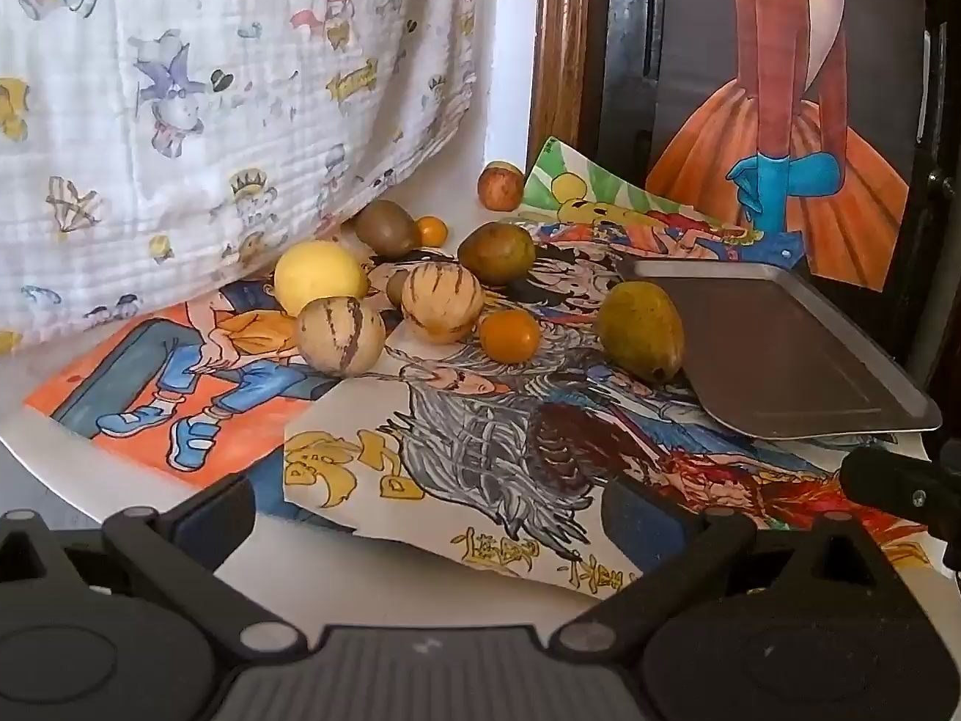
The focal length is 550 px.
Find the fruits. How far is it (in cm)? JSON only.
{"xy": [446, 301], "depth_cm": 32.1}
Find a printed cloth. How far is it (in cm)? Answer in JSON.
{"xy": [131, 59], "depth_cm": 22.5}
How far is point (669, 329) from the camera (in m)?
0.300
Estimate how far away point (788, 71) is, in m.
0.740
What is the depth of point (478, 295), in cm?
33.3
